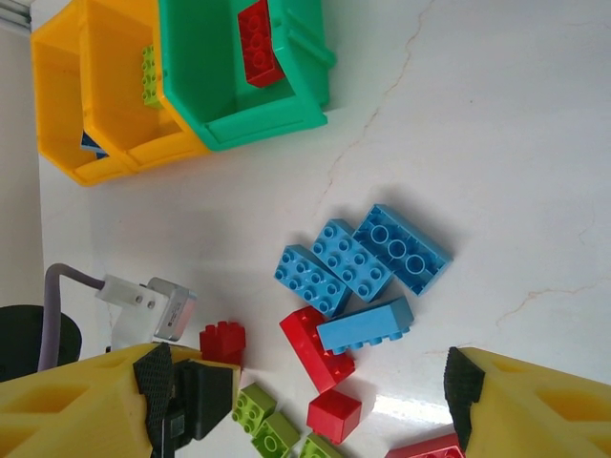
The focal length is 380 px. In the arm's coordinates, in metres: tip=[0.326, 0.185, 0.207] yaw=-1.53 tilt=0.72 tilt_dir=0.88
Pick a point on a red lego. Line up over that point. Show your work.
Red lego: pixel (327, 367)
Spot straight below the gripper: (462, 276)
Gap right in the image ≈ -0.089 m
Gap up in the image ≈ -0.072 m
Image right, in the arm's axes = (cos(yaw), sin(yaw)) = (cos(-1.53), sin(-1.53)) = (0.041, -0.999)
Image up, in the arm's axes = (-sin(yaw), cos(yaw)) = (0.999, 0.041)
Move = gap right × image right + gap up × image up = -0.089 × (0.041, -0.999) + (-0.072) × (0.999, 0.041) = (-0.076, 0.086) m
Target = tip + move = (0.326, 0.185) + (-0.076, 0.086) = (0.250, 0.271) m
Length of the move = √((-0.076)² + 0.086²) = 0.115 m
Lined up before the move (within 0.02 m)? 0.115 ≥ 0.02, so no
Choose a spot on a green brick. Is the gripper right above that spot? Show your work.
Green brick: pixel (255, 405)
Spot straight below the gripper: (462, 276)
Gap right in the image ≈ -0.171 m
Gap up in the image ≈ -0.128 m
Image right, in the arm's axes = (cos(yaw), sin(yaw)) = (cos(-1.53), sin(-1.53)) = (0.041, -0.999)
Image up, in the arm's axes = (-sin(yaw), cos(yaw)) = (0.999, 0.041)
Move = gap right × image right + gap up × image up = -0.171 × (0.041, -0.999) + (-0.128) × (0.999, 0.041) = (-0.135, 0.166) m
Target = tip + move = (0.326, 0.185) + (-0.135, 0.166) = (0.191, 0.351) m
Length of the move = √((-0.135)² + 0.166²) = 0.214 m
Lined up (within 0.02 m)? 0.214 ≥ 0.02, so no
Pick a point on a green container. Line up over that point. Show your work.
Green container: pixel (213, 109)
Spot straight below the gripper: (462, 276)
Gap right in the image ≈ -0.203 m
Gap up in the image ≈ 0.138 m
Image right, in the arm's axes = (cos(yaw), sin(yaw)) = (cos(-1.53), sin(-1.53)) = (0.041, -0.999)
Image up, in the arm's axes = (-sin(yaw), cos(yaw)) = (0.999, 0.041)
Move = gap right × image right + gap up × image up = -0.203 × (0.041, -0.999) + 0.138 × (0.999, 0.041) = (0.130, 0.208) m
Target = tip + move = (0.326, 0.185) + (0.130, 0.208) = (0.456, 0.393) m
Length of the move = √(0.130² + 0.208²) = 0.245 m
Lined up before the move (within 0.02 m)? 0.245 ≥ 0.02, so no
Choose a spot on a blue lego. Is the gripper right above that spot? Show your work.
Blue lego: pixel (366, 276)
Spot straight below the gripper: (462, 276)
Gap right in the image ≈ -0.062 m
Gap up in the image ≈ -0.002 m
Image right, in the arm's axes = (cos(yaw), sin(yaw)) = (cos(-1.53), sin(-1.53)) = (0.041, -0.999)
Image up, in the arm's axes = (-sin(yaw), cos(yaw)) = (0.999, 0.041)
Move = gap right × image right + gap up × image up = -0.062 × (0.041, -0.999) + (-0.002) × (0.999, 0.041) = (-0.005, 0.062) m
Target = tip + move = (0.326, 0.185) + (-0.005, 0.062) = (0.321, 0.247) m
Length of the move = √((-0.005)² + 0.062²) = 0.062 m
Lined up (within 0.02 m)? 0.062 ≥ 0.02, so no
